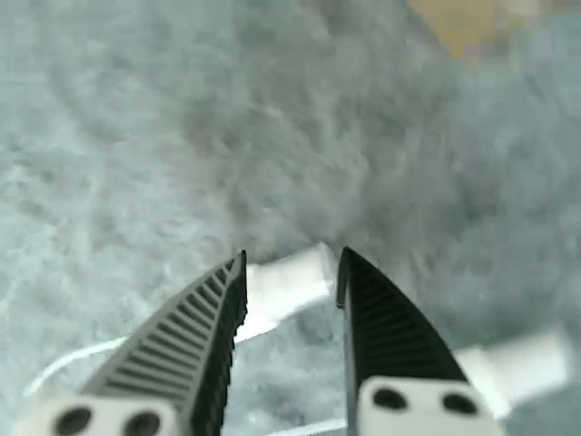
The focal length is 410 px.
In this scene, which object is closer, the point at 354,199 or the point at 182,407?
the point at 182,407

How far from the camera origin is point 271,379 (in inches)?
6.18

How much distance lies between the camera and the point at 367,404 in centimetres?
7.3

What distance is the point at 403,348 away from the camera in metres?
0.09

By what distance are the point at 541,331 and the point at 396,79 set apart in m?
0.10

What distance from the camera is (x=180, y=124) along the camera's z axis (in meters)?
0.14

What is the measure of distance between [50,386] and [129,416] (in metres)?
0.13

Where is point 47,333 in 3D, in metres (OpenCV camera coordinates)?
(-0.099, 0.046, 0.168)

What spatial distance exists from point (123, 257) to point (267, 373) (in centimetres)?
7.0

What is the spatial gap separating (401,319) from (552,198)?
0.224ft

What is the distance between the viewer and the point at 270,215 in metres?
0.14

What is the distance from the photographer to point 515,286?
0.447 feet

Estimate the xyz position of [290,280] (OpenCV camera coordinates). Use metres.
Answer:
(0.000, 0.019, 0.138)

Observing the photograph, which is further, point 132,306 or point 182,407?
point 132,306

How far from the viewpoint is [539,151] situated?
0.12 meters

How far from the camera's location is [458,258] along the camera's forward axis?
136mm

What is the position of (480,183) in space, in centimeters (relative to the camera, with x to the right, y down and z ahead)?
(6.0, -1.2, 13.0)

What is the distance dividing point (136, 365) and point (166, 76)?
0.09 m

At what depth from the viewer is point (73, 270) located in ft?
0.52

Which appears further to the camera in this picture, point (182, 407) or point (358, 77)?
point (358, 77)

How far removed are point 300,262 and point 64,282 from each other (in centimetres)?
9.5
